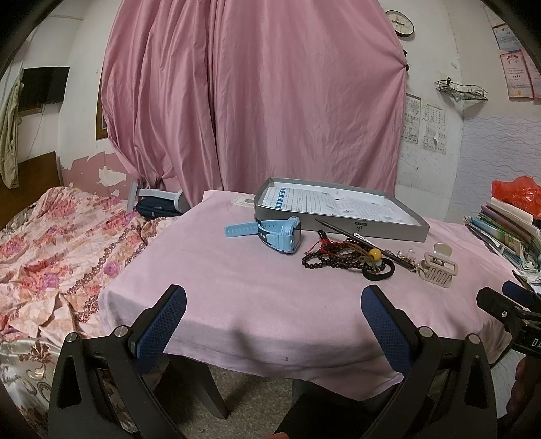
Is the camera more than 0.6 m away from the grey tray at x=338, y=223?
no
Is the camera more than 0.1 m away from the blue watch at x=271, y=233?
yes
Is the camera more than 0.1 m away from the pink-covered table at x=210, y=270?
yes
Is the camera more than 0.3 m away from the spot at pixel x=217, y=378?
yes
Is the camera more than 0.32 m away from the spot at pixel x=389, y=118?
yes
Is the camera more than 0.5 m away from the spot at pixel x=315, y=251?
no
